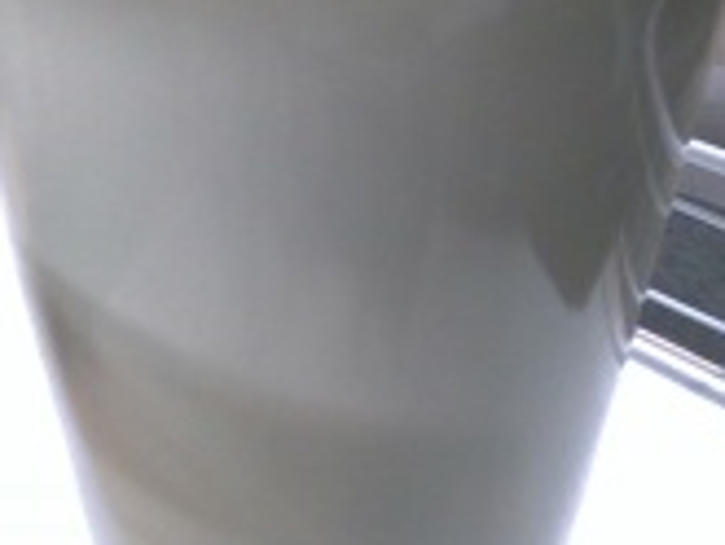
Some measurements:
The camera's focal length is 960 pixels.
Q: Estimate the distance from the camera to the point at (208, 507). Use millimetres.
A: 114 millimetres.
Q: Find the depth of the tumbler @ (318, 226). Use millimetres.
A: The camera is 88 millimetres from the tumbler @ (318, 226).
Q: Determine the distance from the tumbler @ (318, 226) to the point at (19, 327). Use millimetres.
A: Straight line: 158 millimetres.
Q: If I'm looking through this camera, how far away is the point at (661, 525)? Use millimetres.
A: Around 208 millimetres.
